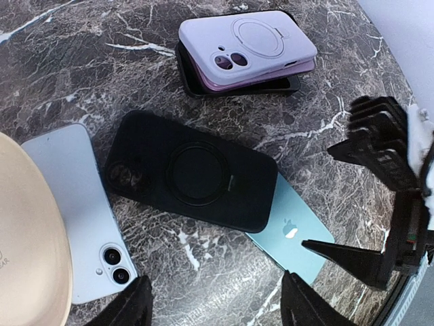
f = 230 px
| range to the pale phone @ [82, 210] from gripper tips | 130 millimeters |
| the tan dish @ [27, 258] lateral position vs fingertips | 155 millimeters to the left |
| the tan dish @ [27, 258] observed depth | 140 millimeters |
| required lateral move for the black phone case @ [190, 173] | left |
